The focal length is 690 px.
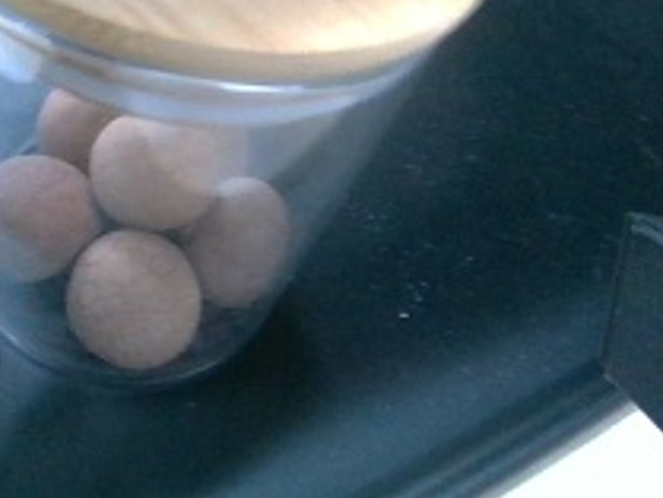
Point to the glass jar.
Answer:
(169,118)

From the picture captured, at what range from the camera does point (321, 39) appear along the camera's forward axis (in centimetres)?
5.9

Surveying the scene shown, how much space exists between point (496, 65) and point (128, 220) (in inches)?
5.94

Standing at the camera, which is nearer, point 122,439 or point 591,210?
point 122,439

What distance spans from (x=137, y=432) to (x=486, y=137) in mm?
119

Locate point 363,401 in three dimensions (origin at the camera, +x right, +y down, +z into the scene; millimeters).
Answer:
(6, 30, 140)

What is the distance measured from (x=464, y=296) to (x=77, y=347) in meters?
0.087

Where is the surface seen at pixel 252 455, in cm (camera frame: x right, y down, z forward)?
(-1.5, 3.8, 12.8)

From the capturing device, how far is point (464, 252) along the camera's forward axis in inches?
6.60

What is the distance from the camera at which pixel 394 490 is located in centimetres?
13.0

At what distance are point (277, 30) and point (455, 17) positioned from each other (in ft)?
0.065

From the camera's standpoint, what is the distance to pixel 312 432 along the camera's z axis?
0.439 ft

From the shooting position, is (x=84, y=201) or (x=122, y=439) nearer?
(x=84, y=201)

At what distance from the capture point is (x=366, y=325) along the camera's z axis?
14.9 cm

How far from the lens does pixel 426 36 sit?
2.59 inches

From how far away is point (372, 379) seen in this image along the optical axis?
14.3 cm

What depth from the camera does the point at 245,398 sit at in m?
0.133

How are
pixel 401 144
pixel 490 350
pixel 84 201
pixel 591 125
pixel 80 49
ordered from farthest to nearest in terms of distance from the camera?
pixel 591 125 > pixel 401 144 > pixel 490 350 > pixel 84 201 > pixel 80 49
